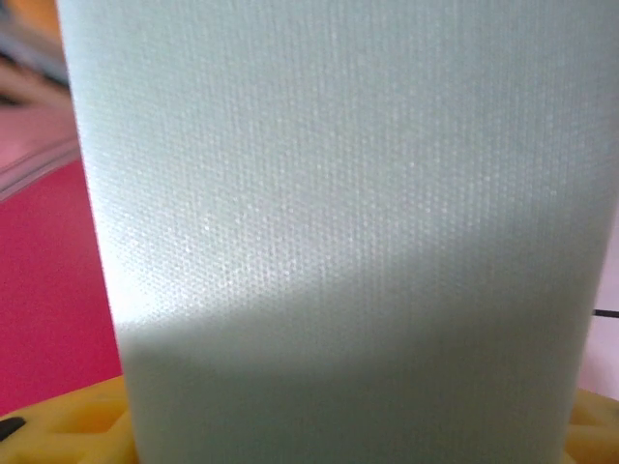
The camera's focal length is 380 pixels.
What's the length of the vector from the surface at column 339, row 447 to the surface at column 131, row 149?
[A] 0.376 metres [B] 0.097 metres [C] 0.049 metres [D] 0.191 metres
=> [C] 0.049 metres
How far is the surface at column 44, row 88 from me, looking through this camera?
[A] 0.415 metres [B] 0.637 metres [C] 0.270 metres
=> [B] 0.637 metres
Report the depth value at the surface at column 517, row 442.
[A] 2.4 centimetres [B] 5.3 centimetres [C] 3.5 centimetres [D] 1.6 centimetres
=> [B] 5.3 centimetres
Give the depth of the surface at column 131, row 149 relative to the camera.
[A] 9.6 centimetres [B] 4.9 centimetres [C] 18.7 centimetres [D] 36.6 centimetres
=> [B] 4.9 centimetres
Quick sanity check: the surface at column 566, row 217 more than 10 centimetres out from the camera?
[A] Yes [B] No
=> [B] No
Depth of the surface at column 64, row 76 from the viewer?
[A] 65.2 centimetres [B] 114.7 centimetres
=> [A] 65.2 centimetres
